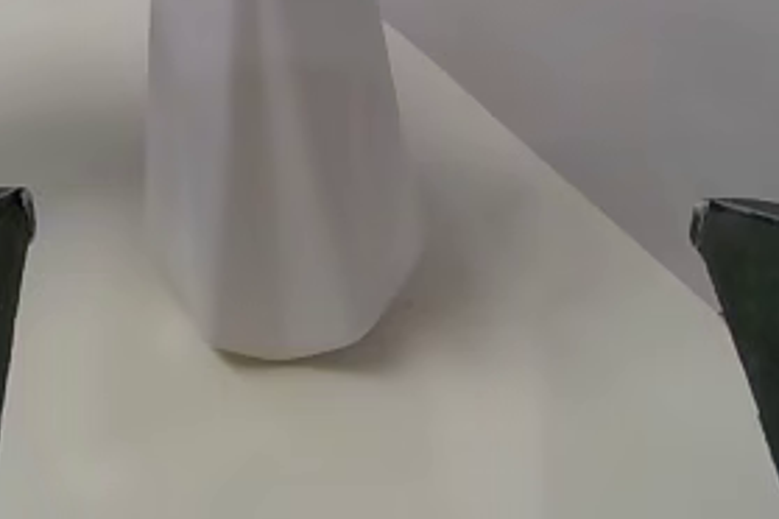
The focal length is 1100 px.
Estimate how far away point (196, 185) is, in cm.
28.5
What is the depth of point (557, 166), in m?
0.411
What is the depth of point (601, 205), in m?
0.397
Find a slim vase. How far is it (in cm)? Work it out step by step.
Location: (269, 104)
Endpoints: (149, 89), (395, 84)
Span in the image = sqrt((395 - 149)^2 + (89 - 84)^2) = 246 px
Physical span ≈ 6.4 cm
Distance = focal length * physical span / span in the image = 1100 * 6.4 / 246 = 28.6 cm
